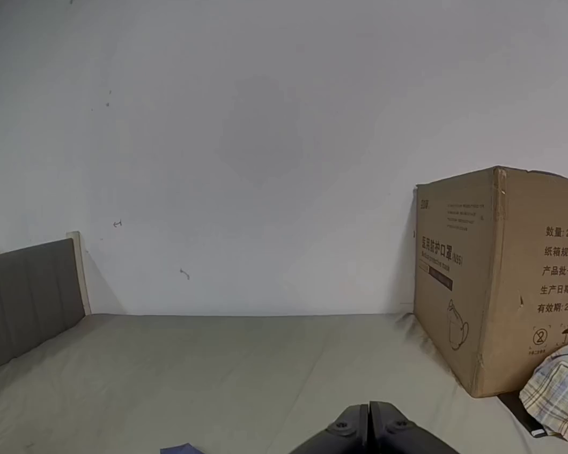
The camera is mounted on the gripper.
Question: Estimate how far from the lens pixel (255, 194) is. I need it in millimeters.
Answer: Approx. 1164 millimeters

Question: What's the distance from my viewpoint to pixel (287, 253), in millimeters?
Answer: Approx. 1156 millimeters

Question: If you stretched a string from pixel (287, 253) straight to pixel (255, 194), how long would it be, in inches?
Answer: Approx. 10.0 inches

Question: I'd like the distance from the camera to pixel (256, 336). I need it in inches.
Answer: Approx. 37.6 inches

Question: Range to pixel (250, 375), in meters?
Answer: Approx. 0.707 meters

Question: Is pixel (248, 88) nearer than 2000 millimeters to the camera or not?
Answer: Yes

